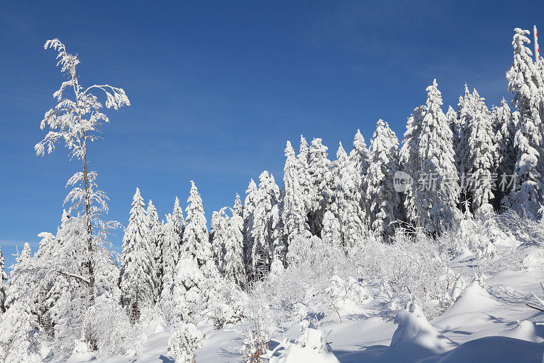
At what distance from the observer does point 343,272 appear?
604 inches

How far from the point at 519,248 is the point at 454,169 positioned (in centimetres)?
1966

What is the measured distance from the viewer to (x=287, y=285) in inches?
589

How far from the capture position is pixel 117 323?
1262cm

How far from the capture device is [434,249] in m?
12.7

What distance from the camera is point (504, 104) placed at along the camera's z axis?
33969 millimetres

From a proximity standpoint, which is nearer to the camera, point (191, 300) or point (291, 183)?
point (191, 300)

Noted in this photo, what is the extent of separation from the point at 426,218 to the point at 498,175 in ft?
32.9

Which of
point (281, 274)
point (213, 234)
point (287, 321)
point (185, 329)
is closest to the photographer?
point (185, 329)

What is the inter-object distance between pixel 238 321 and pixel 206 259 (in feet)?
71.7

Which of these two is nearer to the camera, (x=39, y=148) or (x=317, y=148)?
(x=39, y=148)

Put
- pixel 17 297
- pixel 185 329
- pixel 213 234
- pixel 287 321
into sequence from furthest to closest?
pixel 213 234 → pixel 17 297 → pixel 287 321 → pixel 185 329

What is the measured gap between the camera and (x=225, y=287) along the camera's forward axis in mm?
15789

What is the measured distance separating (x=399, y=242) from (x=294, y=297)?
181 inches

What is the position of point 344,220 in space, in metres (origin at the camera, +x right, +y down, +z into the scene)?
(5.92, 3.17, 30.91)

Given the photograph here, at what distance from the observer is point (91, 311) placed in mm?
12352

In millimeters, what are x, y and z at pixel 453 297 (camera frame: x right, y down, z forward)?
(4030, 2576, 8375)

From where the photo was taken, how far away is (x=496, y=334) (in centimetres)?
586

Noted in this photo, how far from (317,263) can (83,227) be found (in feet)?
37.9

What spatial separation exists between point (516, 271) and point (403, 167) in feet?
79.1

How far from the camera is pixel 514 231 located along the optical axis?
14133 millimetres

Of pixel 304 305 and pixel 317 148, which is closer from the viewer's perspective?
pixel 304 305

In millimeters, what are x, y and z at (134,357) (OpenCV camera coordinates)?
(-4576, 5853, 12562)
